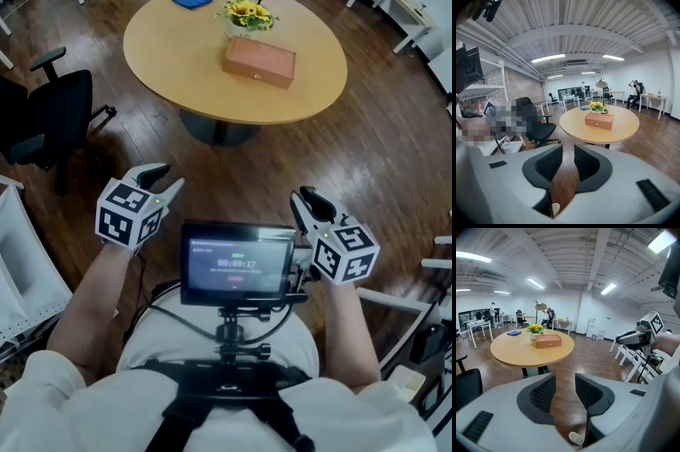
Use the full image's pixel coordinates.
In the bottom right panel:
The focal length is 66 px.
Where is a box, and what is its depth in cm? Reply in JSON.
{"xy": [548, 341], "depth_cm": 55.7}
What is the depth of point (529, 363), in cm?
35.8
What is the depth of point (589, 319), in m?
3.46
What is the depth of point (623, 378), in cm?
108.9
